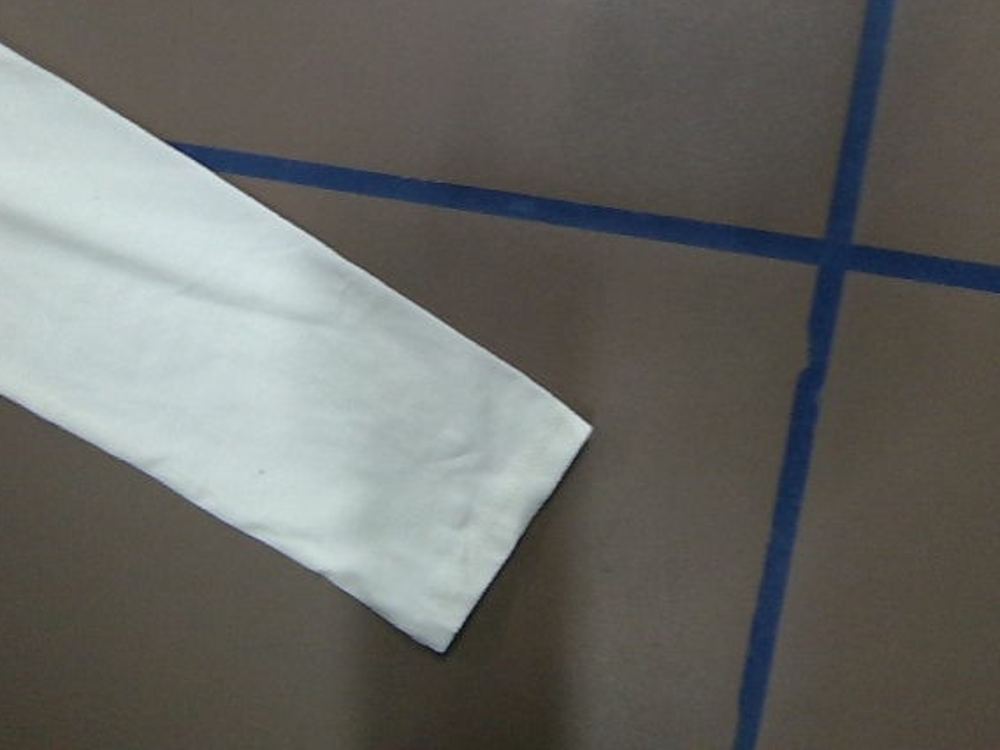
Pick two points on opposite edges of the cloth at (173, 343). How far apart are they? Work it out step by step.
Physical size ≈ 12.6 cm
Edge pixels: (108, 450), (259, 205)
Apparent size = √((259 - 108)² + (450 - 205)²) = 288 px
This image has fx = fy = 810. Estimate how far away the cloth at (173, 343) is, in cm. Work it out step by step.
Distance from the camera = focal length · physical size / apparent size = 810 · 12.6 / 288 = 35.4 cm
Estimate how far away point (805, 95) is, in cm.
29.5
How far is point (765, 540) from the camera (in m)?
0.308
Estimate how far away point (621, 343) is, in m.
0.314
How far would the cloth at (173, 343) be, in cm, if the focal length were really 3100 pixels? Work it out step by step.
Distance from the camera = focal length · physical size / apparent size = 3100 · 12.6 / 288 = 135.6 cm
